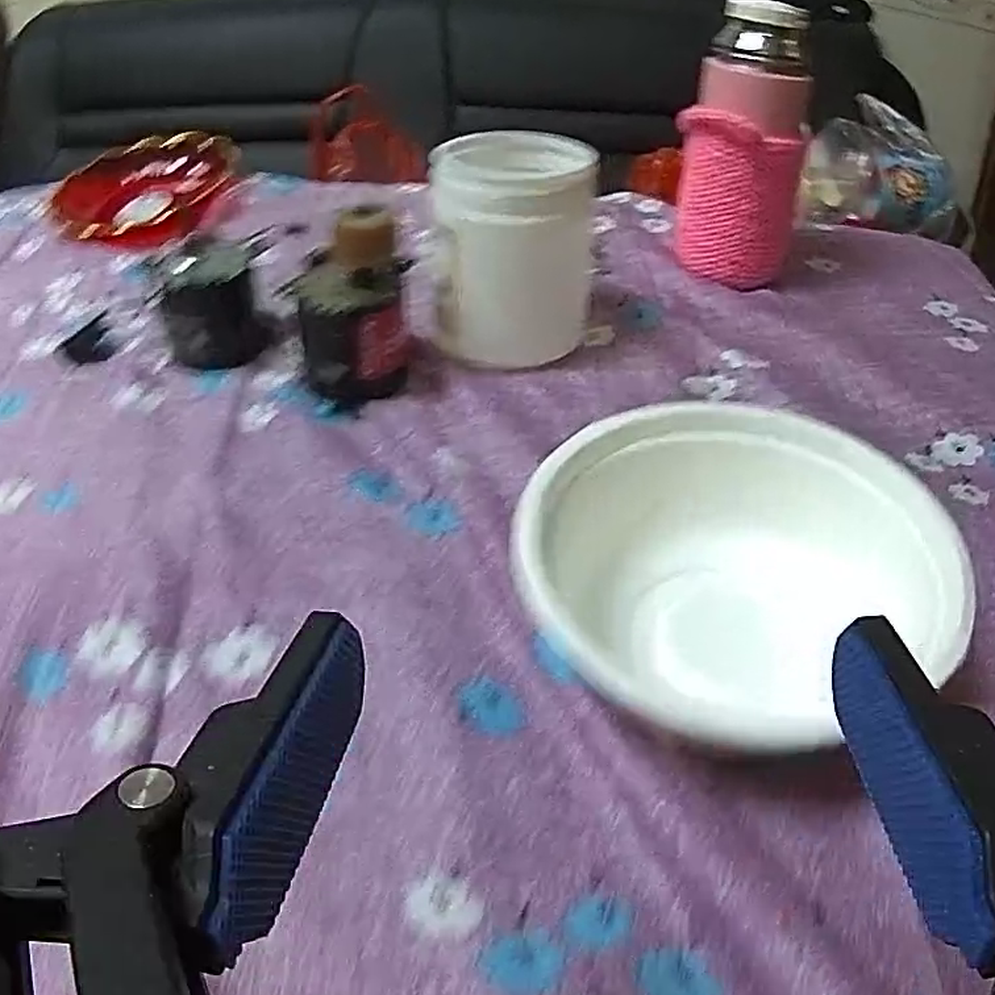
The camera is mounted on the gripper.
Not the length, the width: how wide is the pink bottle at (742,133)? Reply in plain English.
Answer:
A gripper closing on the pink bottle at (742,133) needs an opening of about 3.0 inches.
